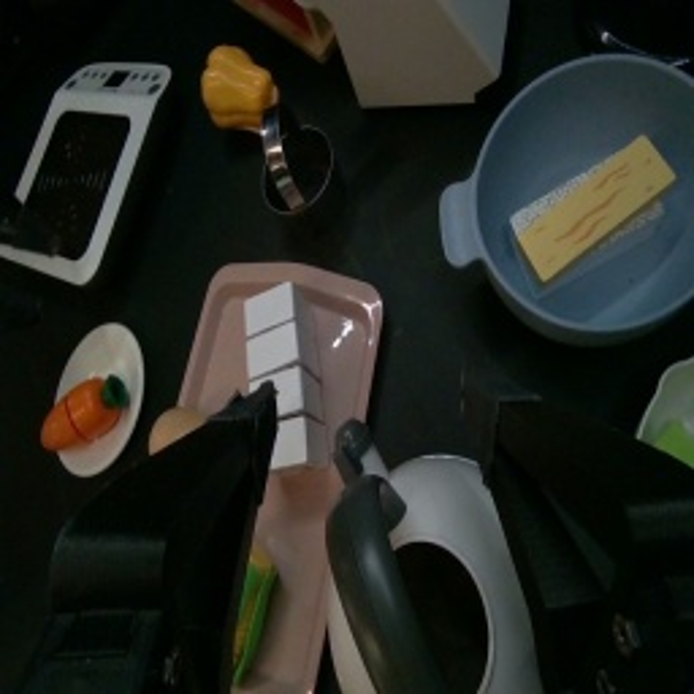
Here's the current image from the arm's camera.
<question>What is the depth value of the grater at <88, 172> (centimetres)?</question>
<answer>40.7 centimetres</answer>
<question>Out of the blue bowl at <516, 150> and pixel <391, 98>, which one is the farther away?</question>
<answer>pixel <391, 98></answer>
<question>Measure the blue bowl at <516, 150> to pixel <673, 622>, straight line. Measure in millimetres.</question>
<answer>231 millimetres</answer>
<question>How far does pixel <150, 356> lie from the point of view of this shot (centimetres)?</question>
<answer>37.5 centimetres</answer>
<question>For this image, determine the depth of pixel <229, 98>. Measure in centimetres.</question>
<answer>35.8 centimetres</answer>
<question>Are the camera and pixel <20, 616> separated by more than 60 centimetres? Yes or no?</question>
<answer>no</answer>
